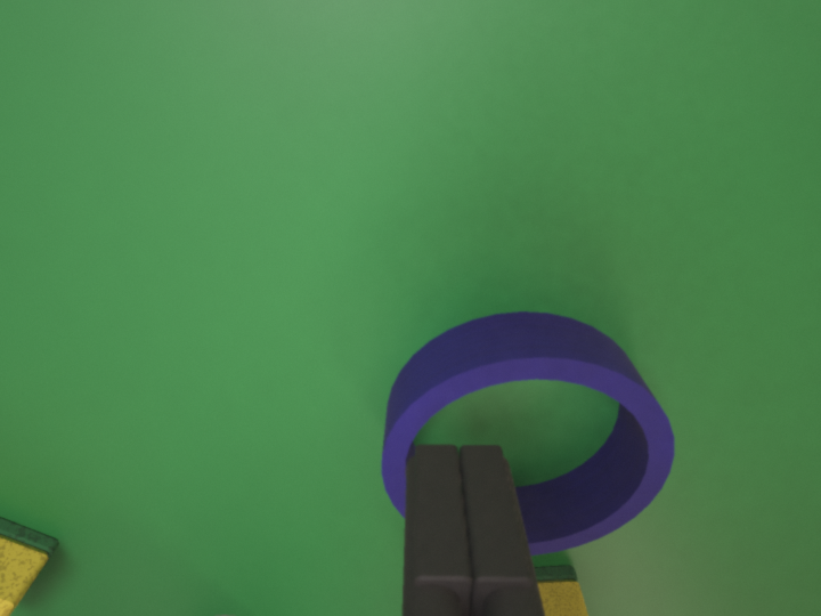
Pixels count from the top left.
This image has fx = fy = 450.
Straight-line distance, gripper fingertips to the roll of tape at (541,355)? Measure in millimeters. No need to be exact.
~38 mm
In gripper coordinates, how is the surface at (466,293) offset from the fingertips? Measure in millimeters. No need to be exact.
right: 5 mm; up: 26 mm; forward: 46 mm
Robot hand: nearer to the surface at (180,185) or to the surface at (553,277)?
the surface at (553,277)
